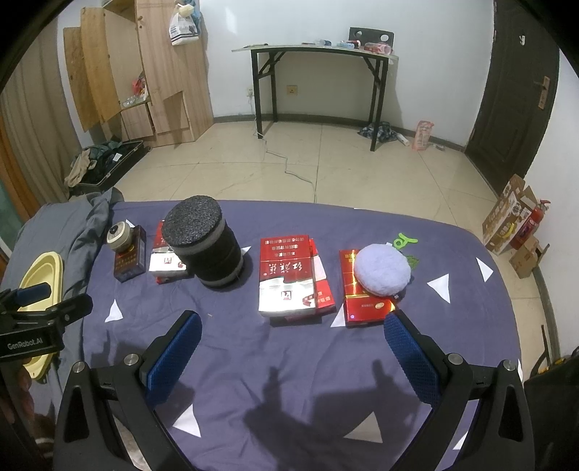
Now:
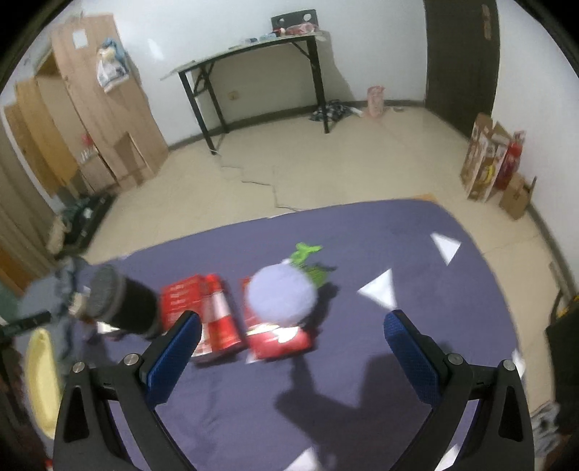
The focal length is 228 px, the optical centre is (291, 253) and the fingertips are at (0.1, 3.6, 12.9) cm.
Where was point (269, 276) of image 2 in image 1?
[378, 252]
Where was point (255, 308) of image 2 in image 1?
[364, 275]
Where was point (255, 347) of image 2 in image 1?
[349, 310]
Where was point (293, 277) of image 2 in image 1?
[398, 257]
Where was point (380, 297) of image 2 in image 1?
[441, 293]
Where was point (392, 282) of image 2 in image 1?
[448, 284]
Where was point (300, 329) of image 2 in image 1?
[390, 301]
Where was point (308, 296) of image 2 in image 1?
[407, 274]
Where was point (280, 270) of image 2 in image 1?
[386, 249]
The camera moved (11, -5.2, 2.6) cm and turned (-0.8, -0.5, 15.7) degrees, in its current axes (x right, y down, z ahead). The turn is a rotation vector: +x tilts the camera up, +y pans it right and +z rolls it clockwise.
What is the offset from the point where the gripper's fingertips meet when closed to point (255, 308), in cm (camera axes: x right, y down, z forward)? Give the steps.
In image 1: (364, 275)
Lens distortion: small
Without the rotation = (364, 275) rotated by (0.8, 0.5, -15.7) degrees = (369, 251)
Parallax in x = 369 - 255 = 114 px
Pixels from centre = 369 - 291 = 78 px
Depth = (focal length × move right - pixels from centre × move ahead) / parallax = (228 × 11 - 78 × 2.6) / 114 = (2508 - 202.8) / 114 = 2305.2 / 114 = 20.2 cm
Right of the camera = (x - centre x) × depth / focal length = (255 - 291) × 20.2 / 228 = -3.2 cm
Down from the camera = (y - centre y) × depth / focal length = (308 - 253) × 20.2 / 228 = 4.9 cm
From the fingertips = (right, down, depth) - fingertips = (-3.2, 4.9, 20.2) - (0.1, 3.6, 12.9) = (-3.3, 1.3, 7.3) cm
Would the fingertips close on that exact spot? no
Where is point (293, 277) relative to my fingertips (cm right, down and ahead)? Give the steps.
In image 1: (398, 257)
Lens distortion: too large to triangulate
Depth ≈ 19.7 cm
Right of the camera = (x - centre x) × depth / focal length = (293 - 291) × 19.7 / 228 = 0.2 cm
Down from the camera = (y - centre y) × depth / focal length = (277 - 253) × 19.7 / 228 = 2.1 cm
From the fingertips = (right, down, depth) - fingertips = (0.2, 2.1, 19.7) - (0.1, 3.6, 12.9) = (0.1, -1.5, 6.8) cm
Would the fingertips close on that exact spot? no
